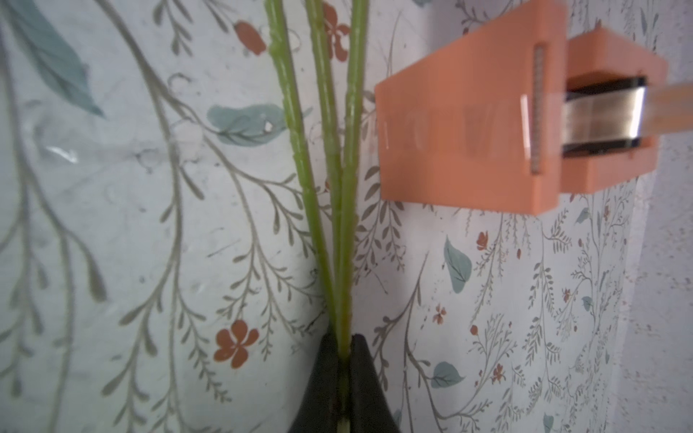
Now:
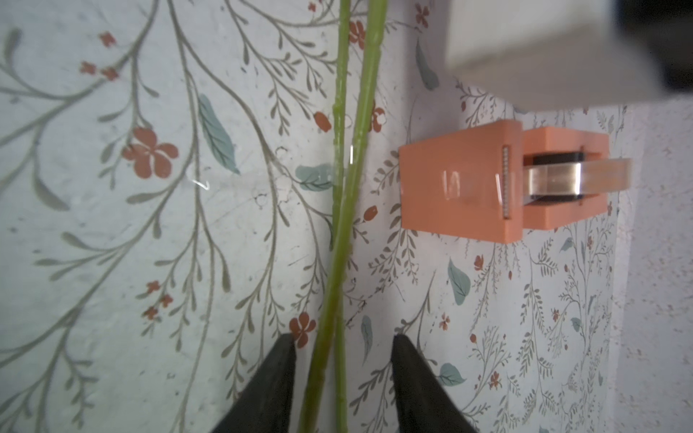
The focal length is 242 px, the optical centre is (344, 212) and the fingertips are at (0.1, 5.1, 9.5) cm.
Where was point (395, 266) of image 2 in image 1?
[374, 250]
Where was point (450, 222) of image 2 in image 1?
[451, 186]
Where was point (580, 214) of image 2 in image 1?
[629, 171]
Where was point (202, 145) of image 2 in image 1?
[16, 62]
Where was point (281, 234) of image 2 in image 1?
[191, 210]
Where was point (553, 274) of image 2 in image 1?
[566, 250]
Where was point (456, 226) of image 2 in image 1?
[459, 191]
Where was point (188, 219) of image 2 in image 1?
[7, 191]
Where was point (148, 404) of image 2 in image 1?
out of view
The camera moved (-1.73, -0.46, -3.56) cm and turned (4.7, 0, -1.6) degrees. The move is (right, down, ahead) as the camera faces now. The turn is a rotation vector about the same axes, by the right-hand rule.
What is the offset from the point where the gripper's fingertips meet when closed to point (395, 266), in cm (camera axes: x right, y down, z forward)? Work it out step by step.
Same point in image 1: (374, 250)
Lens distortion: small
Corrected for the turn = (374, 250) rotated by (-4.7, 0, 1.6) degrees = (373, 271)
Disparity in x = 373 − 395 = -22 px
Pixels from centre = 373 − 344 = 29 px
Depth = (focal length × move right − pixels from centre × move ahead) ÷ disparity = (242 × (-1.73) − 29 × (-3.56)) ÷ (-22) = (-418.66 − (-103.24)) ÷ (-22) = -315.42 ÷ (-22) = 14.3 cm
Right of the camera ≈ 3.1 cm
Down from the camera ≈ 3.0 cm
From the fingertips = (right, down, depth) − fingertips = (3.1, 3.0, 14.3) − (0.1, 5.1, 9.5) = (3.0, -2.1, 4.8) cm
Would closing now pinch that exact spot? no
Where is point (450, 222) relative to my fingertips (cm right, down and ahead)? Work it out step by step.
Same point in image 1: (451, 186)
Lens distortion: small, but non-square pixels can throw off triangulation
Estimated depth ≈ 11.1 cm
Right of the camera = (x − centre x) × depth ÷ focal length = (450 − 344) × 11.1 ÷ 242 = 4.9 cm
Down from the camera = (y − centre y) × depth ÷ focal length = (222 − 212) × 11.1 ÷ 242 = 0.5 cm
From the fingertips = (right, down, depth) − fingertips = (4.9, 0.5, 11.1) − (0.1, 5.1, 9.5) = (4.8, -4.6, 1.6) cm
Would closing now pinch that exact spot? no
